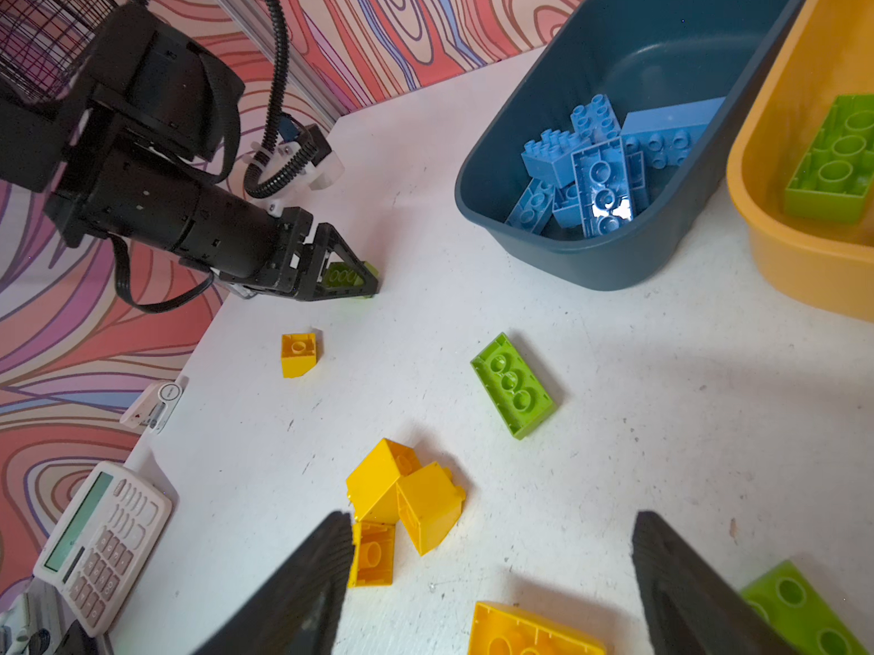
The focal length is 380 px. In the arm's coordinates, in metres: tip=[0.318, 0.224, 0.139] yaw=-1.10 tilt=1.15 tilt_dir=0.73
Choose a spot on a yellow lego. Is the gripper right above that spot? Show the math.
Yellow lego: at (530, 631)
Going straight down, the gripper lands at: (611, 563)
Offset right in the image: about -0.037 m
Offset up in the image: about -0.025 m
Image right, in the arm's axes = (cos(yaw), sin(yaw)) = (cos(-1.10), sin(-1.10)) = (0.454, -0.891)
Image up, in the arm's axes = (-sin(yaw), cos(yaw)) = (0.891, 0.454)
Move = offset right * image right + offset up * image up = -0.037 * (0.454, -0.891) + (-0.025) * (0.891, 0.454) = (-0.039, 0.022) m
Goal = tip + move = (0.318, 0.224) + (-0.039, 0.022) = (0.279, 0.246) m
Distance to move = sqrt((-0.039)^2 + 0.022^2) = 0.045 m
Lined up (within 0.02 m)? 0.045 >= 0.02, so no
